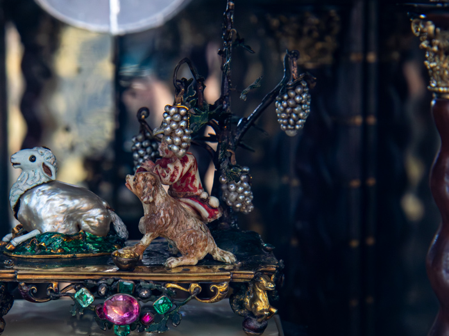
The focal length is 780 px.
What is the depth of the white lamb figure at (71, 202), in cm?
231.1
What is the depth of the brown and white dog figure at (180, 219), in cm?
218.0
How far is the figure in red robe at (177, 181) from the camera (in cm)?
228.7
